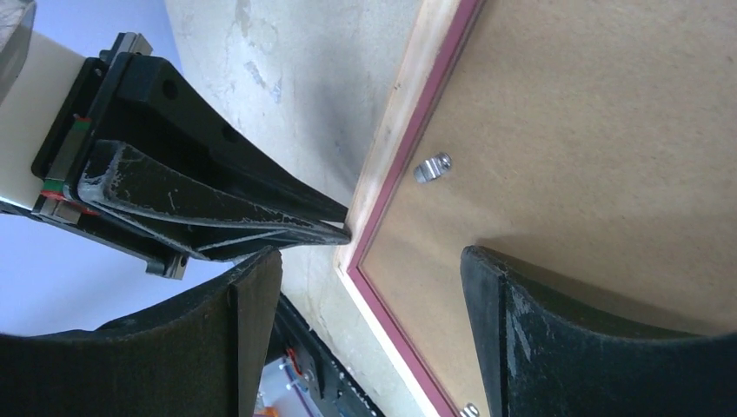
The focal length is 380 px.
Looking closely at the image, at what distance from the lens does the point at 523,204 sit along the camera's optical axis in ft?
0.42

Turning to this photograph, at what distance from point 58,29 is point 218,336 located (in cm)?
57.3

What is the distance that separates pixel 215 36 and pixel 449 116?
1.004ft

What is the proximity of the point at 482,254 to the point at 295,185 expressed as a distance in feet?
0.34

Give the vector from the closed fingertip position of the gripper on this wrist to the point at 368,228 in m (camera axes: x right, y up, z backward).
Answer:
(-0.002, 0.008, -0.053)

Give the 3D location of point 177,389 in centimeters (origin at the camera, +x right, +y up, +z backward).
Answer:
(-3.8, -3.3, -7.1)

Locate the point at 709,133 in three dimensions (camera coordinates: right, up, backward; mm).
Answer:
(75, 18, -83)

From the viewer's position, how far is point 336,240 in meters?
0.21

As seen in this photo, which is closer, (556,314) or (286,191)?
(556,314)

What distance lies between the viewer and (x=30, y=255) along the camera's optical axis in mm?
534

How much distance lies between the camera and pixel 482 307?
0.12 m

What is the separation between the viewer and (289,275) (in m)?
0.41

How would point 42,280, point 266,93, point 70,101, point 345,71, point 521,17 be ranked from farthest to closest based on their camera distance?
point 42,280 → point 266,93 → point 345,71 → point 70,101 → point 521,17

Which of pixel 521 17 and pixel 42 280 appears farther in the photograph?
pixel 42 280

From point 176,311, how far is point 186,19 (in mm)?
452

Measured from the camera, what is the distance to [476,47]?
125mm

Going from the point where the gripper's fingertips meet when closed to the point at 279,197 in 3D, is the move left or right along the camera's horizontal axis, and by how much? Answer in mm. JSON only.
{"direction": "left", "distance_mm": 47}

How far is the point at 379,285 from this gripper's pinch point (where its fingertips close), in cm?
8.2

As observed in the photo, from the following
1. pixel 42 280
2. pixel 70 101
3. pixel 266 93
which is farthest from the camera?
pixel 42 280

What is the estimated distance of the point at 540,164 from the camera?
0.12 metres

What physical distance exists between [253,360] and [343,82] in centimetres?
14.8

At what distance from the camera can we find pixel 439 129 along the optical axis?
0.490ft

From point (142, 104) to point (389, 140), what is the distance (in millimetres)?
94

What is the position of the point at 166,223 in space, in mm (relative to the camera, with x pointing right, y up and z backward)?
(-92, -4, -165)

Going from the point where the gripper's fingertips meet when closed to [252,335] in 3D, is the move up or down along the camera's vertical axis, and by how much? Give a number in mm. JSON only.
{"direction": "down", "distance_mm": 21}

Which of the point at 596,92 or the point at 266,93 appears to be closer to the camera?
the point at 596,92

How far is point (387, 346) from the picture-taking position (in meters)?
0.23
